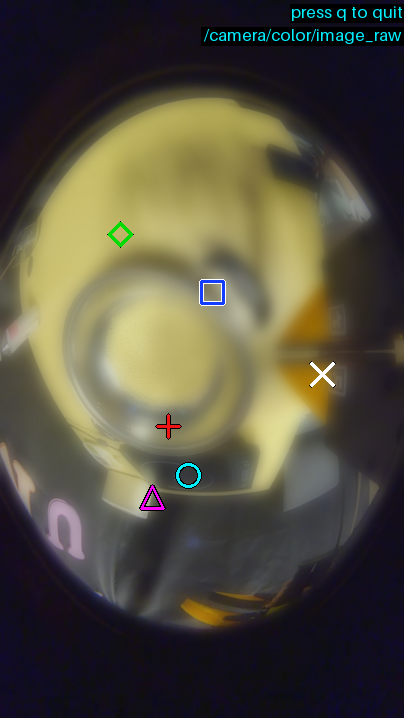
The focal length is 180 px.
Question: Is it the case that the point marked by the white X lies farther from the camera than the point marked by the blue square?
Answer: nope

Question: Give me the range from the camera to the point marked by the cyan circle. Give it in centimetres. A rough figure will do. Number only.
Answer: 37

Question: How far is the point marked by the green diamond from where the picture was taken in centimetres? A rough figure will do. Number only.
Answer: 17

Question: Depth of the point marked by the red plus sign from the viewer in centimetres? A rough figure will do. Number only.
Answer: 28

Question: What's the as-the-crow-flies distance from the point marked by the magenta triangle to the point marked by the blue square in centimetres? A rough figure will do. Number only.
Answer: 115

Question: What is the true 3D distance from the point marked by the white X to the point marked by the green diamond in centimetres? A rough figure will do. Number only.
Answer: 28

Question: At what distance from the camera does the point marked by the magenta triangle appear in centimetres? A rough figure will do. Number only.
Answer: 79

